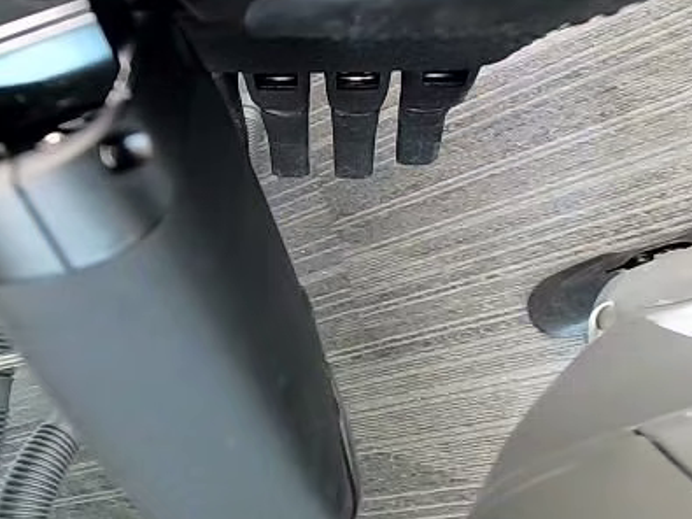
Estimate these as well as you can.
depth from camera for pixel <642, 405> 0.164 m
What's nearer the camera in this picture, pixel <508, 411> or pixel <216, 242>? Pixel <216, 242>
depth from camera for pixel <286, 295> 0.067 m
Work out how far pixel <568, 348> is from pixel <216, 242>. 0.630 m
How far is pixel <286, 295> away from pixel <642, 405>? 0.140 m
